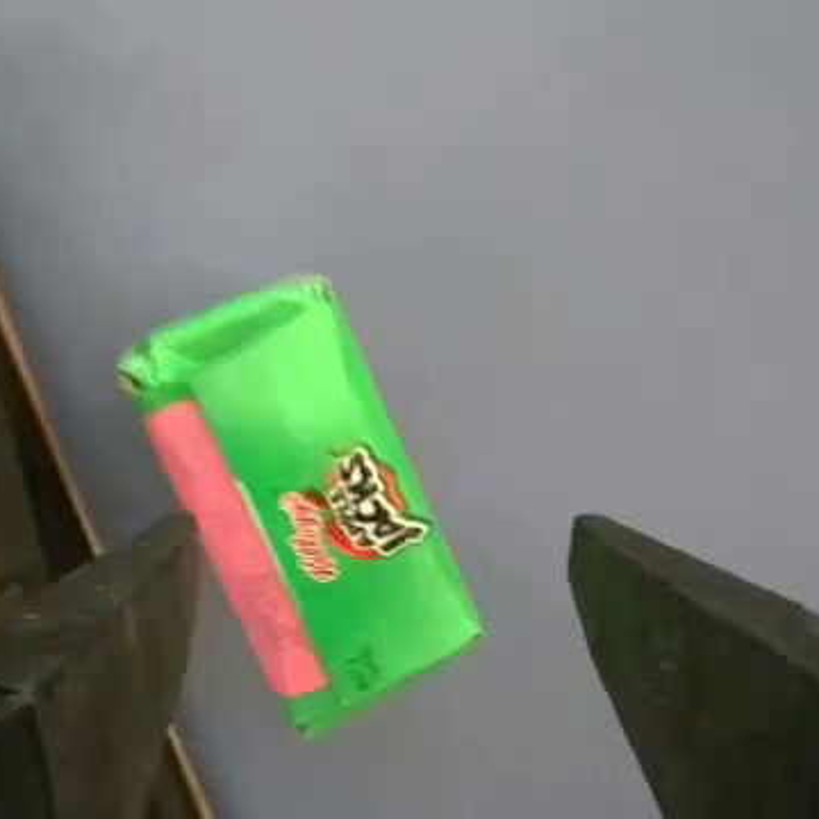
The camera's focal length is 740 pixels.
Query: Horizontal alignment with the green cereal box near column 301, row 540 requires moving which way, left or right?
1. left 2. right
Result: 1. left
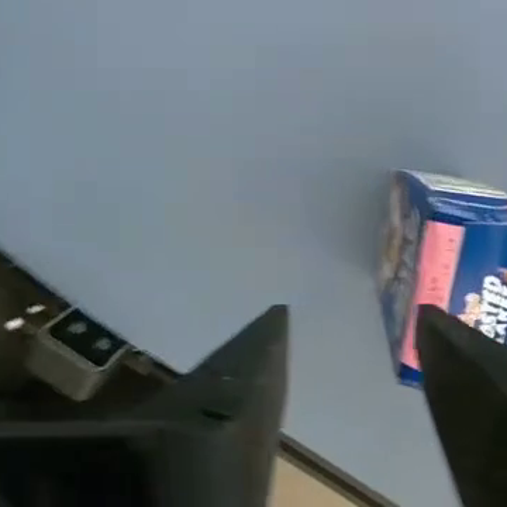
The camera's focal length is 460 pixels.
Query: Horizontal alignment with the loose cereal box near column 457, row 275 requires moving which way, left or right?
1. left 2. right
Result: 2. right
